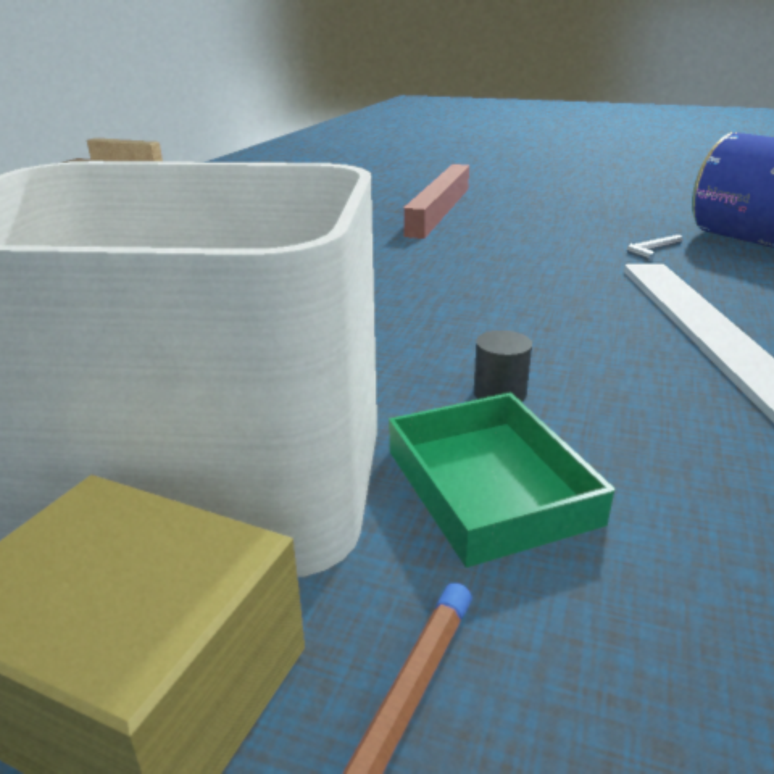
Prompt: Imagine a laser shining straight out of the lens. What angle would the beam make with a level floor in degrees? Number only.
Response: 30

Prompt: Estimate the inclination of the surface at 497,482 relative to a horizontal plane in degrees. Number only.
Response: 0

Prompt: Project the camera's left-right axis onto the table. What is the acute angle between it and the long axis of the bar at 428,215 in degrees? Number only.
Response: 72

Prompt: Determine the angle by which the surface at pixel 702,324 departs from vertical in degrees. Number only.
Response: 89

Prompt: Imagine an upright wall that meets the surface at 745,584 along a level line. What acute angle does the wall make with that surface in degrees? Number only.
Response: 90

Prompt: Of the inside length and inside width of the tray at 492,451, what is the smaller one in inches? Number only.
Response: 2

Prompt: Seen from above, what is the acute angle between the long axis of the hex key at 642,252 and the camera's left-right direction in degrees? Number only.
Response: 29

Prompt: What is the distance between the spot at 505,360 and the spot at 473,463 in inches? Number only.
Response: 2

